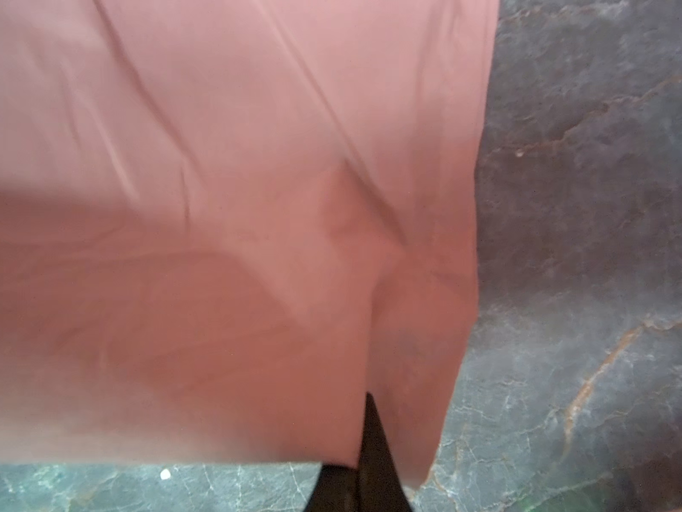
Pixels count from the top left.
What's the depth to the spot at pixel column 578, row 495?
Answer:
16.6 cm.
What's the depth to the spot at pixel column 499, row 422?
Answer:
15.7 cm.
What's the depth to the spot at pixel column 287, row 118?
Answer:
13.0 cm.
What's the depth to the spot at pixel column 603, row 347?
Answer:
16.0 cm.
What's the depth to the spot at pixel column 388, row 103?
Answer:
13.4 cm.
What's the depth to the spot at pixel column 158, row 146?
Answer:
12.6 cm.
